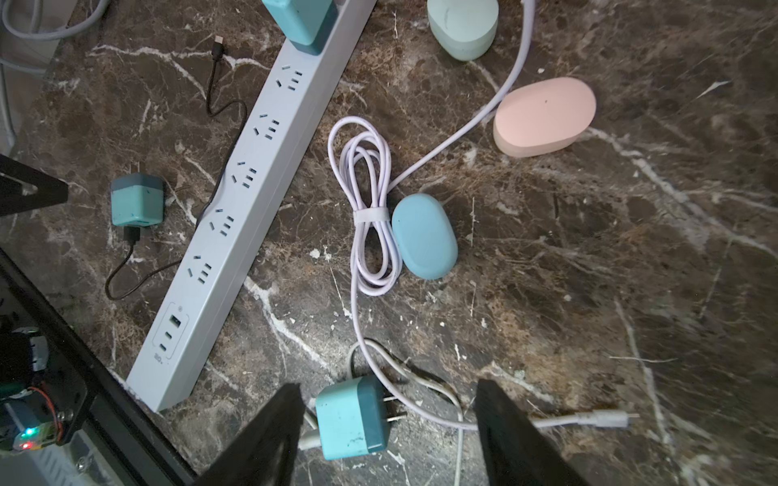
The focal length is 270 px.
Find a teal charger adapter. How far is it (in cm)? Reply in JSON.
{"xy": [349, 403], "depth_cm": 18.5}
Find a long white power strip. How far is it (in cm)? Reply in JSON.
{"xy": [304, 76], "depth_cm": 22.3}
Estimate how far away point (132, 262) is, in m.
0.298
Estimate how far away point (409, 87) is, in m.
0.231
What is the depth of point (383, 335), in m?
0.214
